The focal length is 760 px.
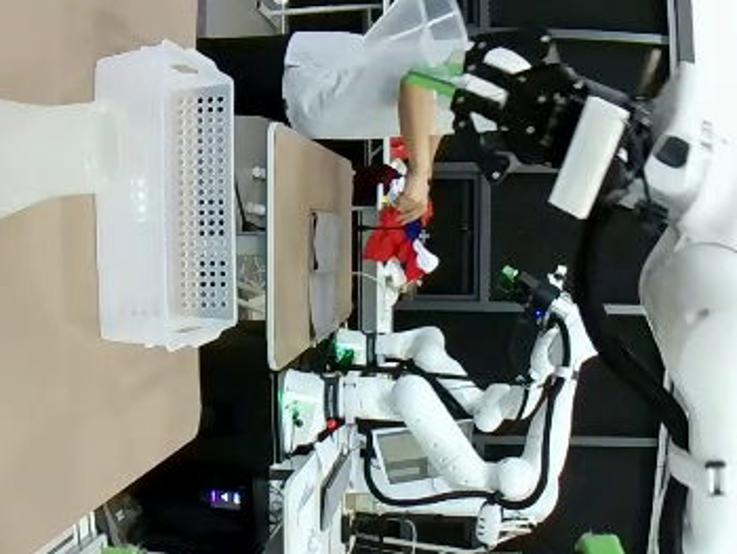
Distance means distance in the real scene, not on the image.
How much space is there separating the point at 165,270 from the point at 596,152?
20.44 inches

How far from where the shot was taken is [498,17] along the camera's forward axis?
15.366ft

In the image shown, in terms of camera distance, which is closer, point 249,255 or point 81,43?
point 81,43

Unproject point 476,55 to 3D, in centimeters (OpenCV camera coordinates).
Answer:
(8.2, -17.0, 56.4)

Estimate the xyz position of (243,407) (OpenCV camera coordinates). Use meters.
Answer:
(-0.322, 0.332, 1.914)

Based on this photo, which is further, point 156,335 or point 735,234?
point 156,335

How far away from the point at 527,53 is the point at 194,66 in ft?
1.163

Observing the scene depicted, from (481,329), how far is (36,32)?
13.749 feet

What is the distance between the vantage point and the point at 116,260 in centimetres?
67.7

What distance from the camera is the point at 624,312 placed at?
14.802 ft

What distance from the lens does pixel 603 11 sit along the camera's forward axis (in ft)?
15.052

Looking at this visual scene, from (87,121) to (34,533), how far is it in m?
0.368

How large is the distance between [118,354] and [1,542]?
25.7 centimetres

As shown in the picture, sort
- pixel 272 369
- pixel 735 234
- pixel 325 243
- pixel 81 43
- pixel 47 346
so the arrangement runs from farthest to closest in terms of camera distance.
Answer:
pixel 325 243 > pixel 272 369 > pixel 81 43 > pixel 47 346 > pixel 735 234

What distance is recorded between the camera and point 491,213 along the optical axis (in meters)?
4.574

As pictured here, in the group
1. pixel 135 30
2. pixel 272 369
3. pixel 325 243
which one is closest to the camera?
pixel 135 30

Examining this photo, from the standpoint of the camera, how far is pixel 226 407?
6.363ft

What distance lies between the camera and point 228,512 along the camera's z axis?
2806 mm

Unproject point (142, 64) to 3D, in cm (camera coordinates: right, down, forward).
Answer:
(-20.5, -19.8, 66.1)

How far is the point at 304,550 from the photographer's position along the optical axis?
203.6 cm

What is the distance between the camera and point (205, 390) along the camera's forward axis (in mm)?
1962

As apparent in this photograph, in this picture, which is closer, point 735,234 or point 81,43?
point 735,234

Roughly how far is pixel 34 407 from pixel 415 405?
142.2cm
